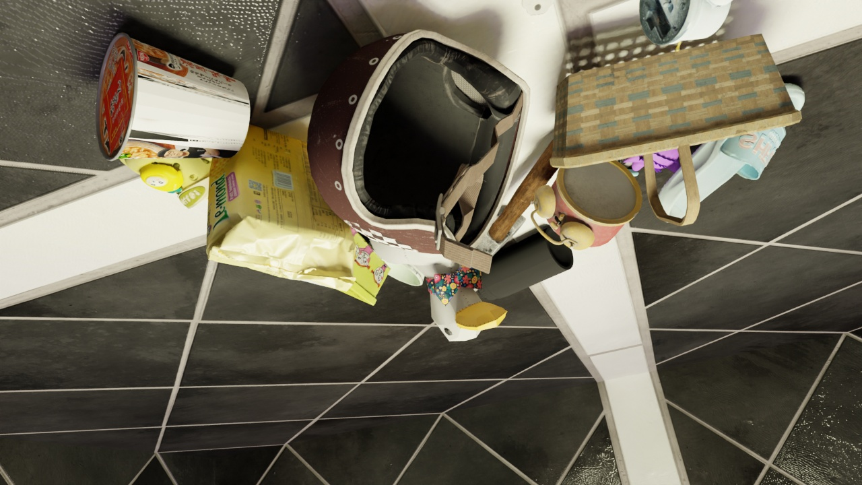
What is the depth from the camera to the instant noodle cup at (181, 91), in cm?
64.2
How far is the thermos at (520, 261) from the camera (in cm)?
118.0
